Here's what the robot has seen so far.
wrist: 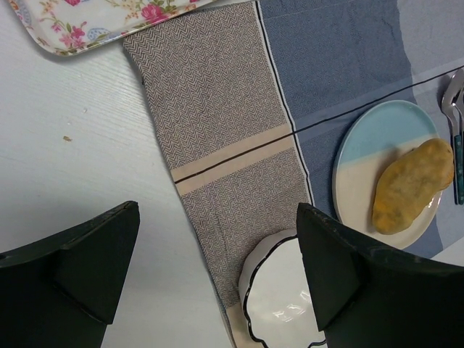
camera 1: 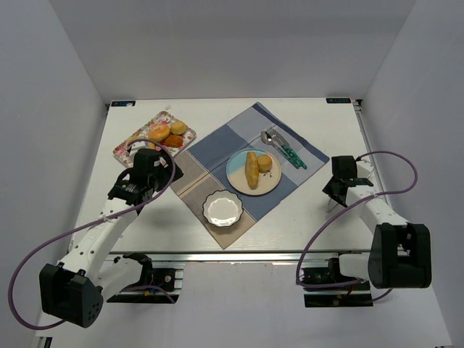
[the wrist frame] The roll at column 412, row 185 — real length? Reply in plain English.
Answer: I'd say 13 cm.
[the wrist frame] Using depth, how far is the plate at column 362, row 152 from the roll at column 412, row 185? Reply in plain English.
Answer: About 7 cm.
